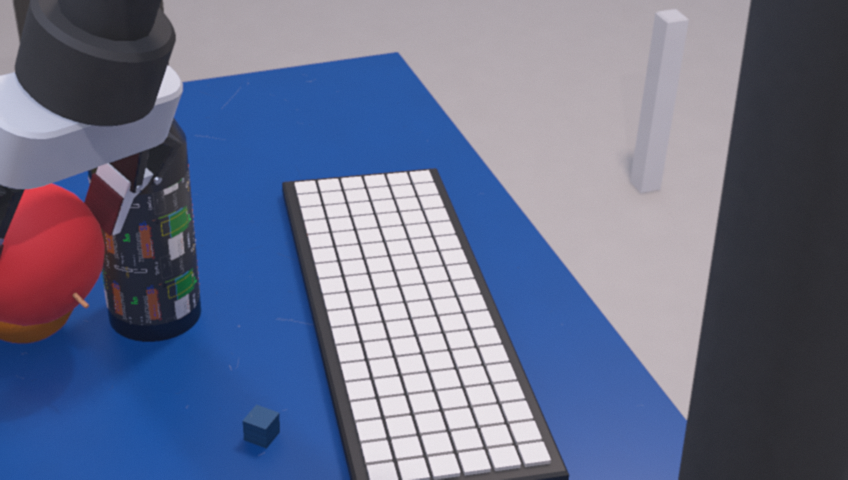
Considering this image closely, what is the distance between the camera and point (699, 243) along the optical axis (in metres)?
2.419

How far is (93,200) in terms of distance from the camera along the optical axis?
699 millimetres

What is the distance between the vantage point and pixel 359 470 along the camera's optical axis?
75.8cm

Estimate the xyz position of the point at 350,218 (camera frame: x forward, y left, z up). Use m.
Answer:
(0.980, 0.057, 0.017)

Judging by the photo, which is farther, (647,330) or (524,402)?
(647,330)

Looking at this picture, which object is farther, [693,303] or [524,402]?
[693,303]

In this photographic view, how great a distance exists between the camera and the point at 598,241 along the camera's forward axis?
2.414m

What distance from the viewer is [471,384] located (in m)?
0.821

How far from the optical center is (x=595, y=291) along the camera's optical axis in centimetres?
228.3

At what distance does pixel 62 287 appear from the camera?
65.9cm

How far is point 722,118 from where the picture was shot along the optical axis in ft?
9.279

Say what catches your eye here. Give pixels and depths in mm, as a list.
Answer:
- cube (261, 426): 783 mm

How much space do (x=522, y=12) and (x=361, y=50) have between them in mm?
476

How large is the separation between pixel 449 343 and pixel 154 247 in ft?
0.681

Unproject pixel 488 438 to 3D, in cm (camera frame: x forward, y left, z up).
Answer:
(78.0, -4.0, -12.3)

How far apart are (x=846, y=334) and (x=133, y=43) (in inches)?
15.14

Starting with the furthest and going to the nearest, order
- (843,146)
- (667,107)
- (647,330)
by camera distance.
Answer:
1. (667,107)
2. (647,330)
3. (843,146)

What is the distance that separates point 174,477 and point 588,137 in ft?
6.791
